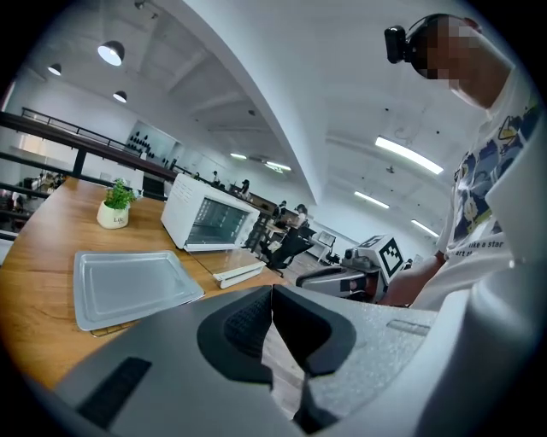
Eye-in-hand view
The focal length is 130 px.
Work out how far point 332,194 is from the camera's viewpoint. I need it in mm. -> Its depth is about 5163 millimeters.
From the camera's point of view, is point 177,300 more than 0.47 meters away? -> no
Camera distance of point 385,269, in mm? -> Close to 159 millimeters.
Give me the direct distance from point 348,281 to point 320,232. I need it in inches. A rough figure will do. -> Estimated: 210 inches.
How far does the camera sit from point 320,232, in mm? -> Estimated at 5143 millimeters.
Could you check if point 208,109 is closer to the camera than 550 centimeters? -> yes
